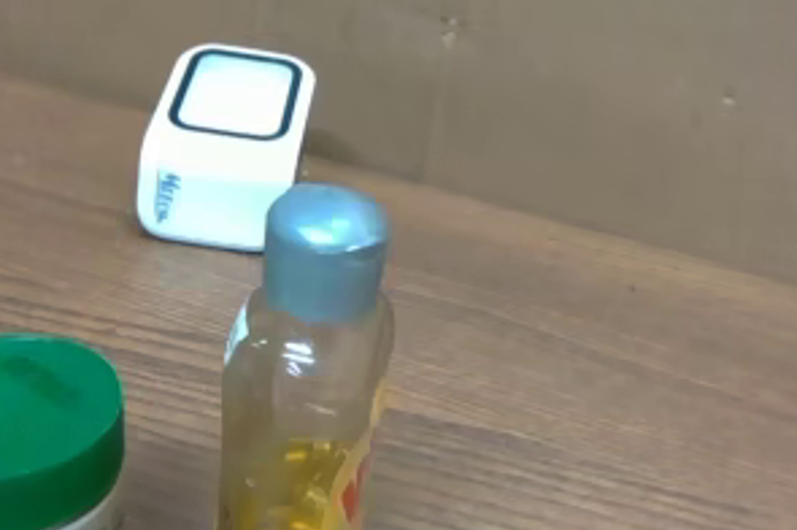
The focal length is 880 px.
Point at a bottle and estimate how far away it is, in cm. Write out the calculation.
Pixel: (314, 333)
Edges: (222, 435), (367, 456)
Apparent size = sqrt((367 - 222)^2 + (456 - 435)^2) = 147 px
Physical size: about 3.9 cm
Depth = focal length * physical size / apparent size = 880 * 3.9 / 147 = 23.3 cm
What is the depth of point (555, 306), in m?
0.521
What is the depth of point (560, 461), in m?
0.395
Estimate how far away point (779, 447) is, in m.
0.430
